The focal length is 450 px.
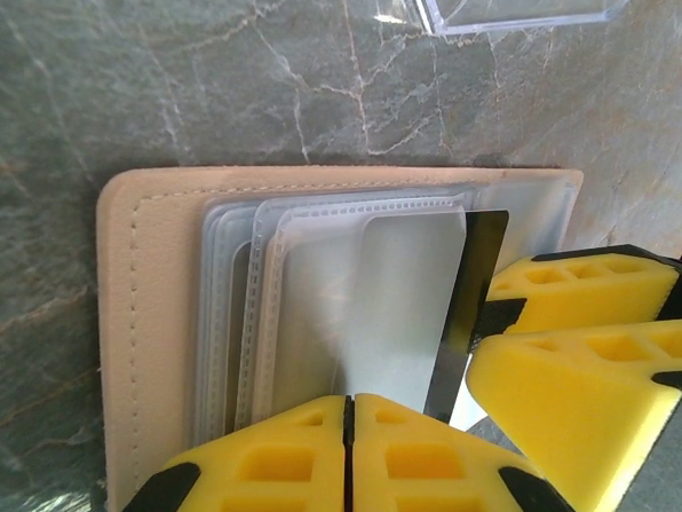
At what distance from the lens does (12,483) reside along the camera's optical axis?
0.064 m

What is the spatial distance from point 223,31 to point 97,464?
0.227 ft

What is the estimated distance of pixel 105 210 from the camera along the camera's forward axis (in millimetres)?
57

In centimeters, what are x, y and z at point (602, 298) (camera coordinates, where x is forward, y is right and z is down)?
(12.6, 7.3, 1.2)

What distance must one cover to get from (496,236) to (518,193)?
16mm

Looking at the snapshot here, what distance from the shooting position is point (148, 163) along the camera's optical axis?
2.38 inches

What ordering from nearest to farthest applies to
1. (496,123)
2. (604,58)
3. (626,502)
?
(626,502)
(496,123)
(604,58)

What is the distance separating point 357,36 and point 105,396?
7.0cm

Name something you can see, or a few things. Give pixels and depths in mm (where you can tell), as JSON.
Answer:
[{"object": "clear acrylic stand", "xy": [518, 2]}, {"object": "dark glossy credit card", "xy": [475, 283], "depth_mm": 129}]

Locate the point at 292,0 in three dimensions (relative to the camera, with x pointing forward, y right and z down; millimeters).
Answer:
(66, -7, -38)

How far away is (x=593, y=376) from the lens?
0.091m

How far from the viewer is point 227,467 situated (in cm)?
6.4

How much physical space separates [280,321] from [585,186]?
0.153 m

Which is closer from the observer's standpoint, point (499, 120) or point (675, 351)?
point (675, 351)

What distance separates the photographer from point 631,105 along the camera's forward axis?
0.604 ft

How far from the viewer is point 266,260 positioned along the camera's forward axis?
0.078 metres

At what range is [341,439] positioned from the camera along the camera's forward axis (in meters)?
0.071

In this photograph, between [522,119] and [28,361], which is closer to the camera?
[28,361]
